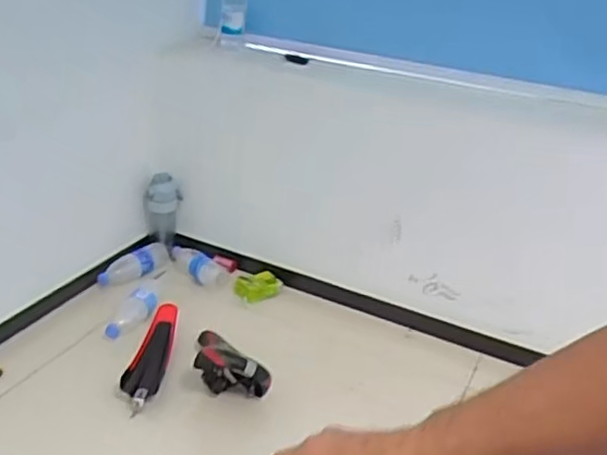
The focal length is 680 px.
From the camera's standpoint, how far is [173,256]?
1.716 metres

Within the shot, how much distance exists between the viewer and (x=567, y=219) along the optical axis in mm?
1445

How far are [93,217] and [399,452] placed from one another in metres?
1.327

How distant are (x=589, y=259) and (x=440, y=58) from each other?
847mm

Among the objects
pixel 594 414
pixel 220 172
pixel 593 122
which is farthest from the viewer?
pixel 220 172

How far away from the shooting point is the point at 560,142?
52.88 inches

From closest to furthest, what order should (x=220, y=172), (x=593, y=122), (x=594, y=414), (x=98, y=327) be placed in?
1. (x=594, y=414)
2. (x=593, y=122)
3. (x=98, y=327)
4. (x=220, y=172)

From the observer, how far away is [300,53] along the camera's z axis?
1522mm

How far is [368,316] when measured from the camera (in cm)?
164.3

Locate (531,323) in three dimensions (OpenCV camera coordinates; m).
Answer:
(0.512, 0.218, 1.562)

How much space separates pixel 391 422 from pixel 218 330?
42.0 centimetres

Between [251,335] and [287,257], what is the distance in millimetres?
268

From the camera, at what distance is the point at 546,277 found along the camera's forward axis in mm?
1528

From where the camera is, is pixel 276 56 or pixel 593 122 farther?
pixel 276 56

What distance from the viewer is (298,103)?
58.20 inches

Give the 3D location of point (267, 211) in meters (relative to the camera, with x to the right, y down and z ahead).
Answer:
(-0.089, -0.039, 1.677)

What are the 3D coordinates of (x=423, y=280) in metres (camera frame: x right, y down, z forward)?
(0.280, 0.124, 1.610)

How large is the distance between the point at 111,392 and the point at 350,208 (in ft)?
2.244

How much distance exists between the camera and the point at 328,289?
1.698m

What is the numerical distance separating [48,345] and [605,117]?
1.175 metres

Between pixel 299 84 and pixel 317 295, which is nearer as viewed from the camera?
pixel 299 84

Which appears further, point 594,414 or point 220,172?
point 220,172

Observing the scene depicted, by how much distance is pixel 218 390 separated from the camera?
1359mm
